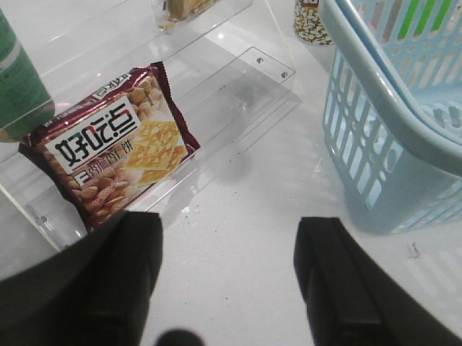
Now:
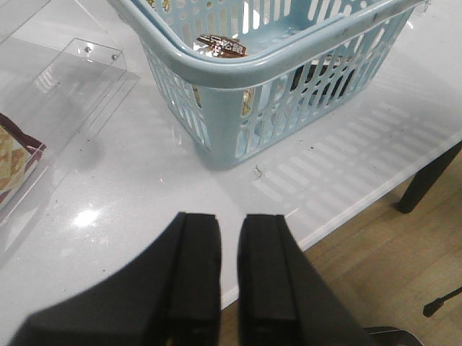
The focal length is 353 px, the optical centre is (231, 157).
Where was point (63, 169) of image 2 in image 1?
[209, 174]
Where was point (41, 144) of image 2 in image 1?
[199, 146]
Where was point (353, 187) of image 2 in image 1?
out of view
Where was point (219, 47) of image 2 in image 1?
hidden
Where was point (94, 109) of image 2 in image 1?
[251, 122]
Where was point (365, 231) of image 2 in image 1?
out of view
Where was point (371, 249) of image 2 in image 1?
out of view
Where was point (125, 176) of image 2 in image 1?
[266, 204]
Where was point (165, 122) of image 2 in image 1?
[319, 157]
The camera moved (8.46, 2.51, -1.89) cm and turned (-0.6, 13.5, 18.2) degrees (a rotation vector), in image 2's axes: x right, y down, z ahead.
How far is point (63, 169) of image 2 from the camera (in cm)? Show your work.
In image 1: (209, 174)
Lens distortion: small
With the camera's turn undone = (209, 174) rotated by (0.6, -13.5, -18.2) degrees = (130, 191)
Parallax in x = 130 - 63 = 67 px
Pixels from centre = 130 - 231 = -101 px
Depth = (focal length * move right - pixels from centre * move ahead) / parallax = (353 * 8.46 - (-101) * (-1.89)) / 67 = (2986.38 - 190.89) / 67 = 2795.49 / 67 = 41.7 cm
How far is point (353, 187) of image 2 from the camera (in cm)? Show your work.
In image 1: out of view, so can't triangulate
Depth ≈ 40.7 cm
